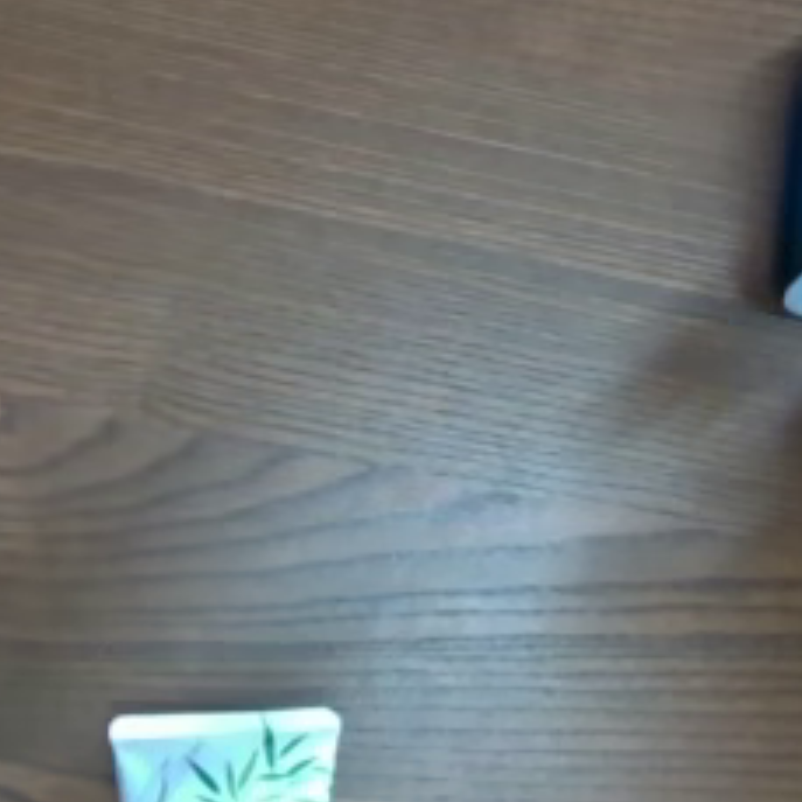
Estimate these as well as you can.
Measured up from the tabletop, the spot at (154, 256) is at 0.0 centimeters.
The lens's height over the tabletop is 41.2 centimeters.
